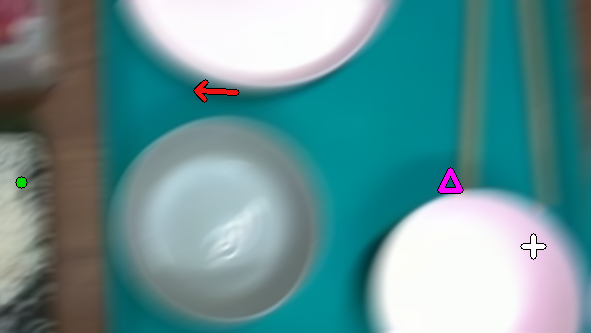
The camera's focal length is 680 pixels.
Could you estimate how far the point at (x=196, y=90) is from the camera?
about 44.9 centimeters
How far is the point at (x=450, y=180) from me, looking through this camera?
about 46.5 centimeters
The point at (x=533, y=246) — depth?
about 42.9 centimeters
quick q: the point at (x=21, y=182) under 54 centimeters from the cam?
yes
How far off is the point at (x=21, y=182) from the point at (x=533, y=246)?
about 31.7 centimeters
